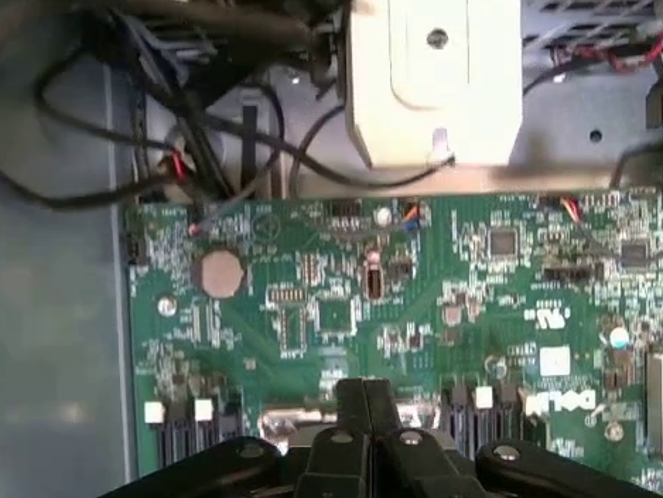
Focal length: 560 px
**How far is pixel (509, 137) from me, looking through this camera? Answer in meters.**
about 0.158 m

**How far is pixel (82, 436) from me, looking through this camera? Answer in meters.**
about 0.198 m

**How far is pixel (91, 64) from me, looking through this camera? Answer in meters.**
about 0.207 m

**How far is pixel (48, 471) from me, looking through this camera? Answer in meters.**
about 0.173 m

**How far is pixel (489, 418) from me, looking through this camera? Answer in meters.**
about 0.245 m

